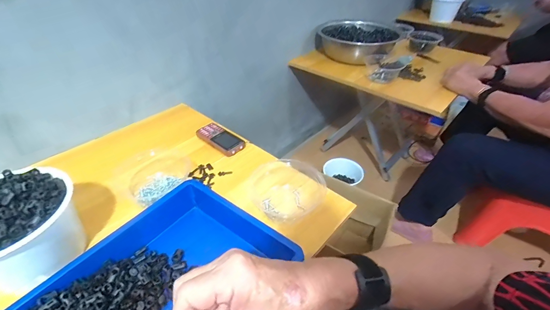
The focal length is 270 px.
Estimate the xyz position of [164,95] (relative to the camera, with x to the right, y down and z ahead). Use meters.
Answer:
(-0.321, -0.174, 0.789)

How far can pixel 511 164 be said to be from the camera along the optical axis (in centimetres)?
75.2

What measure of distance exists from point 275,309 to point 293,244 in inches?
6.98

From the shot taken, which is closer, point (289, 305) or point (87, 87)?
point (289, 305)

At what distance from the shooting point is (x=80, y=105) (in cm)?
65.2

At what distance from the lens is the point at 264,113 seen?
1239 mm

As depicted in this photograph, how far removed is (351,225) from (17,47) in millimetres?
1042

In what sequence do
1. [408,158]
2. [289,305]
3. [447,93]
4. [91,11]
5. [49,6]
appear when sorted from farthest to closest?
[408,158], [447,93], [91,11], [49,6], [289,305]

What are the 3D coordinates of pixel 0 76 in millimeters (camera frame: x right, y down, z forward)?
(-524, -150, 516)

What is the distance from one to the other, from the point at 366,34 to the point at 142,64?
0.95 m

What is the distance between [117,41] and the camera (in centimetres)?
65.8

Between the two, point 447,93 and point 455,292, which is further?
point 447,93

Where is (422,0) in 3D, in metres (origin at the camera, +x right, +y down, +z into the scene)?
(1.011, -1.062, 1.856)

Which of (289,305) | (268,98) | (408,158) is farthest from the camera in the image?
(408,158)

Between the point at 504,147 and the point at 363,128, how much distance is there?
765mm

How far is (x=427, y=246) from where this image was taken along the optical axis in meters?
0.29

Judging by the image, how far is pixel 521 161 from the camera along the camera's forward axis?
730 millimetres

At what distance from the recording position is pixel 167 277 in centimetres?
39.3

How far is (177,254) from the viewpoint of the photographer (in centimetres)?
42.1

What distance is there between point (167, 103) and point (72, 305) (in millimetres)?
579

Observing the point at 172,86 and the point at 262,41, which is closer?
the point at 172,86

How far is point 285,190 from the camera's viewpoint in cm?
51.7

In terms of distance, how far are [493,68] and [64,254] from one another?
3.914 feet
